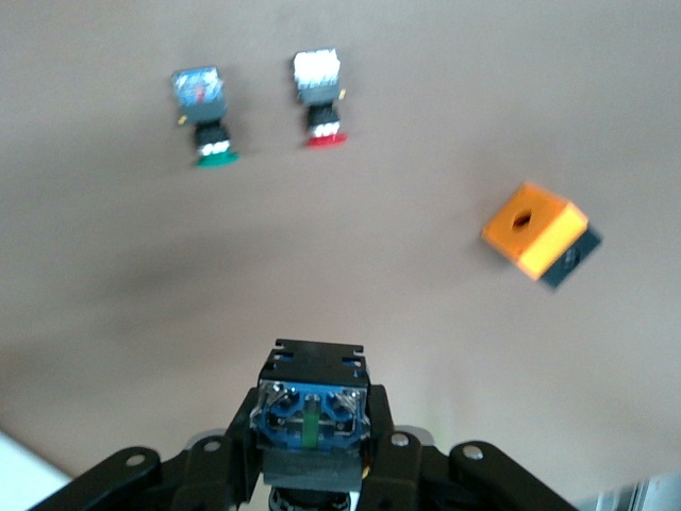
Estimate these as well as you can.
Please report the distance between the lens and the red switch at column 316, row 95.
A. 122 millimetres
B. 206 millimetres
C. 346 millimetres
C.
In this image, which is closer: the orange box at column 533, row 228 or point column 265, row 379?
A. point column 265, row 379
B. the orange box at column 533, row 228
A.
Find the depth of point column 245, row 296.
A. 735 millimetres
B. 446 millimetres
B.
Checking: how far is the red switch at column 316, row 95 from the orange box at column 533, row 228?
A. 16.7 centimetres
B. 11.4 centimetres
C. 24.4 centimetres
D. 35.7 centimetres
C.
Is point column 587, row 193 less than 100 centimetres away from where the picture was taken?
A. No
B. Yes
B.
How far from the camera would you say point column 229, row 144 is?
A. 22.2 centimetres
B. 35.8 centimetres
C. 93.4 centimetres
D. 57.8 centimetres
B.
